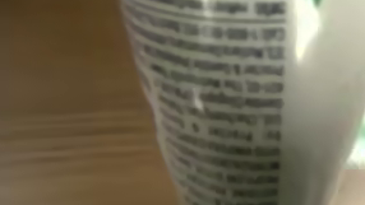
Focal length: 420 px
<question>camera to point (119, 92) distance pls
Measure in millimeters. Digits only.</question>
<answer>336</answer>
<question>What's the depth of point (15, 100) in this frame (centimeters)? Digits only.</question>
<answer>34.5</answer>
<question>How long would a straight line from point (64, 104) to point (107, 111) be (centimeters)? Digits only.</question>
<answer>3.3</answer>
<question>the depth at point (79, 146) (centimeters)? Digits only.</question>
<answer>34.9</answer>
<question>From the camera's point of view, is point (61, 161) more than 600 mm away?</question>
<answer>No</answer>
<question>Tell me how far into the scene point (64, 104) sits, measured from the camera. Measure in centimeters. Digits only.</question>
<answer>34.2</answer>
